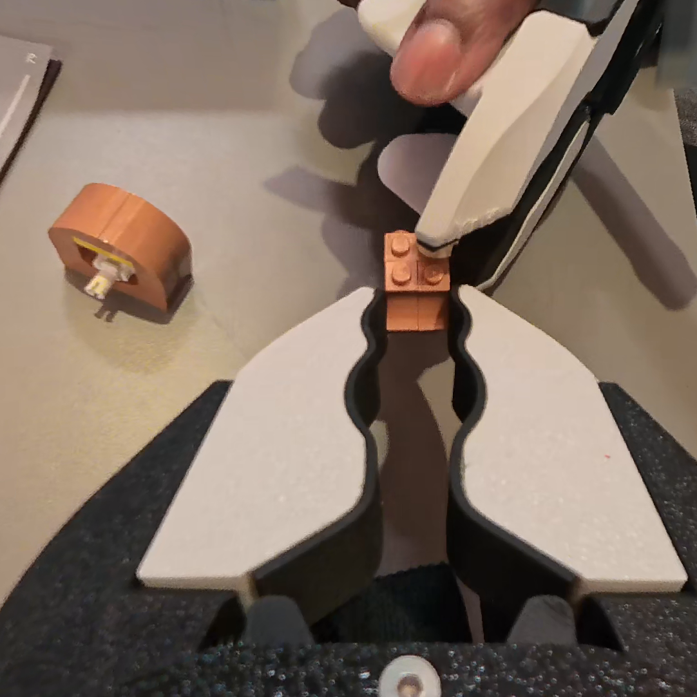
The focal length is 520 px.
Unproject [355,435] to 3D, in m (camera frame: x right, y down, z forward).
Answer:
(0.002, 0.014, 0.083)

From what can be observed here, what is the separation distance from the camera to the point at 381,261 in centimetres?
19.7

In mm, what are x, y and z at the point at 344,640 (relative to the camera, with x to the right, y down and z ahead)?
(1, 84, 152)

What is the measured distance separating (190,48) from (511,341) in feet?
0.60

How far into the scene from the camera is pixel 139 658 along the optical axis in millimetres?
59

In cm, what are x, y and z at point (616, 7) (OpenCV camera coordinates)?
(6.0, -7.5, 10.5)

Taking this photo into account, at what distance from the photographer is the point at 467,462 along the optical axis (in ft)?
0.25

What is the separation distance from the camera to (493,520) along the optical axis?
0.07 meters

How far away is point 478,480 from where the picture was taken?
0.07 meters

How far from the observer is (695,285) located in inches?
9.22

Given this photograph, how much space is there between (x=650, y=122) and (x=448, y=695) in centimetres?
31.6

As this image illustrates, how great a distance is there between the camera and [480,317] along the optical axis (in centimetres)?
10.9

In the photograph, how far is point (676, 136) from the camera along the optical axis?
27.0 centimetres

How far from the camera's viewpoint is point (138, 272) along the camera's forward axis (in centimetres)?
15.1
